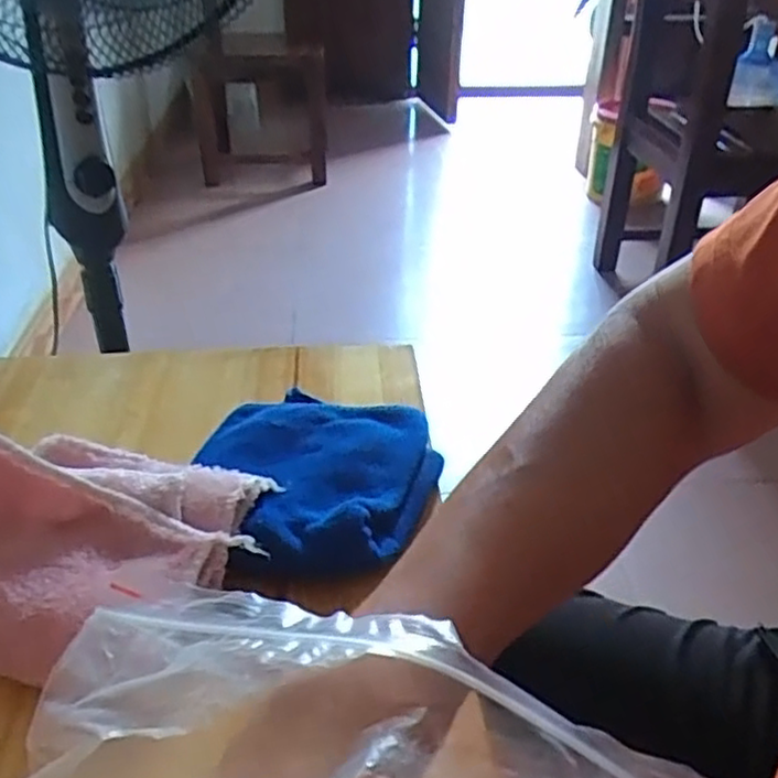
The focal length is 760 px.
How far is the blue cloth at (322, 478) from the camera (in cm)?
41.6
